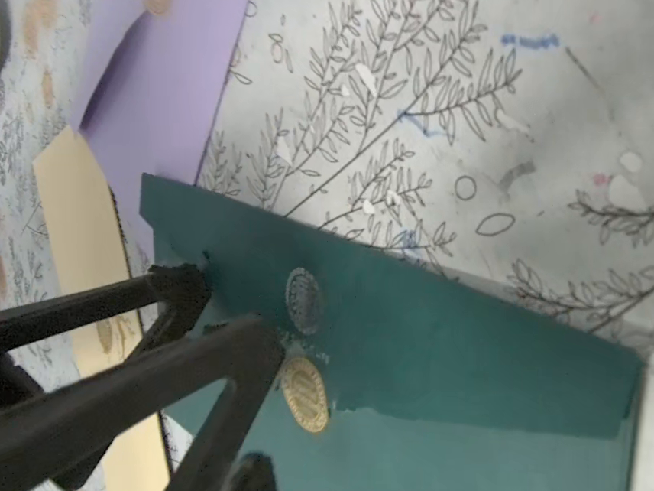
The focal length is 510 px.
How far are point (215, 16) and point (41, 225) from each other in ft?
0.883

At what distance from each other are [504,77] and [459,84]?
0.51 inches

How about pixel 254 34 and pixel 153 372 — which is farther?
pixel 254 34

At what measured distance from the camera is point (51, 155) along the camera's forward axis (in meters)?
0.362

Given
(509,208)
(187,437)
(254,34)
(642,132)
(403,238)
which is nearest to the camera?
(642,132)

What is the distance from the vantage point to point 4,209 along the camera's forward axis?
491mm

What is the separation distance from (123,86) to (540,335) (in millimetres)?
223

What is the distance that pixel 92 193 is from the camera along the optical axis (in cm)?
32.0

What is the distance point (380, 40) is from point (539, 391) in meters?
0.090

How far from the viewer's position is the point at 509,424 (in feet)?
0.391

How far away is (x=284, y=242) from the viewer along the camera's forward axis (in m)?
0.182

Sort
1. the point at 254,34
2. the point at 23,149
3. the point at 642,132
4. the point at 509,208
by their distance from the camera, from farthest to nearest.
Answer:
the point at 23,149
the point at 254,34
the point at 509,208
the point at 642,132

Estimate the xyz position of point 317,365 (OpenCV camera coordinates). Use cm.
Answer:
(-0.1, 3.5, 17.9)

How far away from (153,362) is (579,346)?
0.100 m

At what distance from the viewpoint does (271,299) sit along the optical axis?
0.194 meters

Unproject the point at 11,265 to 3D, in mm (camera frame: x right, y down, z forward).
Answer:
(-233, 10, 498)

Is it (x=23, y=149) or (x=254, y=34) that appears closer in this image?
(x=254, y=34)

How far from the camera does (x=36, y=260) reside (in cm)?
44.0

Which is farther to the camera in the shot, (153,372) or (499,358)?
(153,372)

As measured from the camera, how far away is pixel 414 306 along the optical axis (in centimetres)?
13.8

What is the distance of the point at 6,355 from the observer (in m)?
0.211

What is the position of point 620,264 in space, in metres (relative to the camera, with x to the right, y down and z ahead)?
(0.057, 0.004, 0.090)

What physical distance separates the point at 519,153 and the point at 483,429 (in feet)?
0.212
